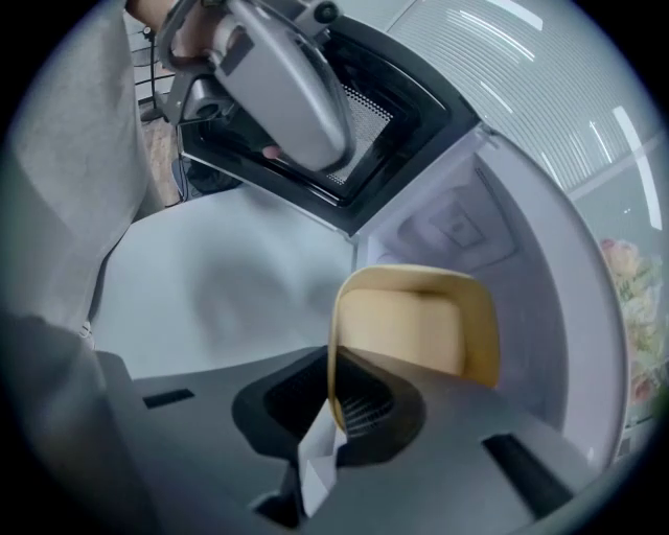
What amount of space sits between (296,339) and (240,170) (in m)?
0.255

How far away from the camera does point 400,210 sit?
0.634 ft

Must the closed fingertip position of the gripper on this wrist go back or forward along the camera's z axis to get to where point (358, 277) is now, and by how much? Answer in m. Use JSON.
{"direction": "forward", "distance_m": 0.021}

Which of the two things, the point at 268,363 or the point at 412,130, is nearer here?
the point at 268,363

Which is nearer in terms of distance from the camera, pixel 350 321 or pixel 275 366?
pixel 275 366

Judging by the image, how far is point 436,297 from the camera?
150mm

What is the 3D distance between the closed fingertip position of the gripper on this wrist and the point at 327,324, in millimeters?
110

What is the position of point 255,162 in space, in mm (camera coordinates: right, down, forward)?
(-113, -147, 183)

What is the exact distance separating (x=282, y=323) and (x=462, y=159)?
273 mm

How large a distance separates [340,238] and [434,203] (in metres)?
0.160

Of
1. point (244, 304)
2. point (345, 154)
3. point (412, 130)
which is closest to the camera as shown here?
point (345, 154)

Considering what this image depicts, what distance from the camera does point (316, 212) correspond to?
9.67 inches

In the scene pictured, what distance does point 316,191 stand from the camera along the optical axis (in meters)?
0.214

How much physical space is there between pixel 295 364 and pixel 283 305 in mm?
125

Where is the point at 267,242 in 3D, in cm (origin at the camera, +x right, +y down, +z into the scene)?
(-9.9, -3.5, 21.3)

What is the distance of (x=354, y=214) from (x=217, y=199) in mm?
215

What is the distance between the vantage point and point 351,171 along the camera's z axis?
18.9 cm

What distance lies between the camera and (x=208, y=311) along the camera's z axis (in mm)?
151

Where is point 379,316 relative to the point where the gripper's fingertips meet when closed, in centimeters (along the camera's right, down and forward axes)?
(4.9, -0.7, 3.7)

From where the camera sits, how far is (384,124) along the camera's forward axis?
0.129 metres

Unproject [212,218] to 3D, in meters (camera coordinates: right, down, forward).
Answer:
(-0.176, -0.069, 0.186)

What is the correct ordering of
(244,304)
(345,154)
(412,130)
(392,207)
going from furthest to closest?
(392,207)
(244,304)
(412,130)
(345,154)

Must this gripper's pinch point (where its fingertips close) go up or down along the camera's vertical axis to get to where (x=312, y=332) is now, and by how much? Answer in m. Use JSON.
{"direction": "down", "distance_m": 0.034}

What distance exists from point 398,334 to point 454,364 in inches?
3.35

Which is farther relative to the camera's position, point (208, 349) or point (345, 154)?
point (208, 349)

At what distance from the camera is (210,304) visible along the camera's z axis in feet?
0.508

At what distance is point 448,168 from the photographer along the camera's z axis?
0.418ft
